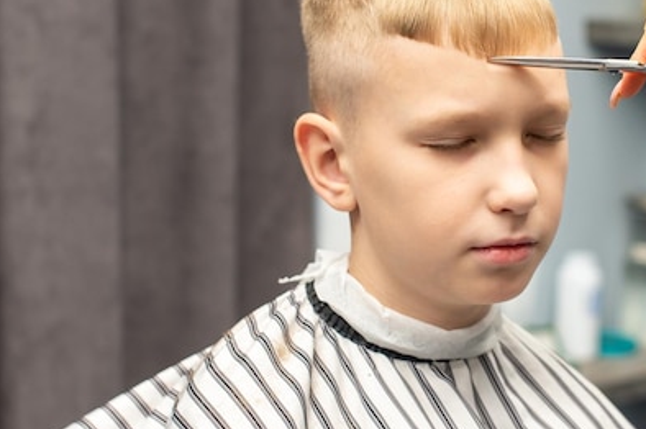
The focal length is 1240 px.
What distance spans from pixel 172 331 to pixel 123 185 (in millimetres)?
283

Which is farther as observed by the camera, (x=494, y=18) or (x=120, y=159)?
(x=120, y=159)

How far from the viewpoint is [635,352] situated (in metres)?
2.74

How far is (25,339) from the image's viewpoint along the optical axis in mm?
1953

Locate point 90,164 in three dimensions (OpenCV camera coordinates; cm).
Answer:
(-36, -8, 197)

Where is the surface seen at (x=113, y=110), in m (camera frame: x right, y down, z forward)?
(-0.33, -0.16, 1.98)

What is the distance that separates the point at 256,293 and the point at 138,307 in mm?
249

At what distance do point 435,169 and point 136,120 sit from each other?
39.3 inches

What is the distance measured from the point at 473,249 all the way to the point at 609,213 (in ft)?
5.62

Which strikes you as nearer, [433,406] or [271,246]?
[433,406]

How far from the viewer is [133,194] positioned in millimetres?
2094

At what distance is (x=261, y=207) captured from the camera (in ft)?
7.45

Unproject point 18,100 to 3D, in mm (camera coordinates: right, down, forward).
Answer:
(-458, -172, 1894)

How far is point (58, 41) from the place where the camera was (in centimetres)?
192

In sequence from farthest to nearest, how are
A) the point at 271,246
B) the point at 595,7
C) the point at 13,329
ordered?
1. the point at 595,7
2. the point at 271,246
3. the point at 13,329

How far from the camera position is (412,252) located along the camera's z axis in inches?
48.1

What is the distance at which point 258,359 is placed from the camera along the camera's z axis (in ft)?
4.02

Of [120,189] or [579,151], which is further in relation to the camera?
[579,151]

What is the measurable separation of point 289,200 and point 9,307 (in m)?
0.58

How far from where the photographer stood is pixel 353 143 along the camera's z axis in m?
1.26

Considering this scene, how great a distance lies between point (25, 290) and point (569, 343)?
1.21m

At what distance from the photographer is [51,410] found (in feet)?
6.54

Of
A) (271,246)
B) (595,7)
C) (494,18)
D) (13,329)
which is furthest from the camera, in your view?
(595,7)
